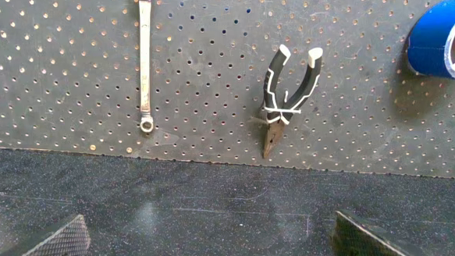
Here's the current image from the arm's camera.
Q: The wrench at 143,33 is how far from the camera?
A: Measured from the camera, the wrench at 143,33 is 29.2 centimeters away.
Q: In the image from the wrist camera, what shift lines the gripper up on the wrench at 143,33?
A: Aiming the tool tip at the wrench at 143,33 without moving forward requires 8.5 centimeters to the left and 4.9 centimeters up.
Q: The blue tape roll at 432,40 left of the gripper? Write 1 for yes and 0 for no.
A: 0
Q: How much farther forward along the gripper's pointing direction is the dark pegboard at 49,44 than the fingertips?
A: In the gripper's forward direction, the gap from the tips to the dark pegboard at 49,44 measures 23.7 centimeters.
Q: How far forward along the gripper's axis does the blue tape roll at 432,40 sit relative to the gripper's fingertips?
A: Looking down the gripper's axis, the fingertips are behind the blue tape roll at 432,40 by 24.4 centimeters.
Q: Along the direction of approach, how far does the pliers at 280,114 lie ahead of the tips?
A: Along where the gripper points, the separation between its tips and the pliers at 280,114 is 22.3 centimeters.
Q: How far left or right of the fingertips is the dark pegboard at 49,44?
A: Relative to the jaws, the side-to-side position of the dark pegboard at 49,44 is 20.1 centimeters to the left.
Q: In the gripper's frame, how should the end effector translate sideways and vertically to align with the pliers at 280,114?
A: The sideways and vertical offset from the gripper's axis to the pliers at 280,114 is 8.1 centimeters to the right and 4.1 centimeters down.
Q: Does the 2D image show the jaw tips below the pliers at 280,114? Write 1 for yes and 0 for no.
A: 1.
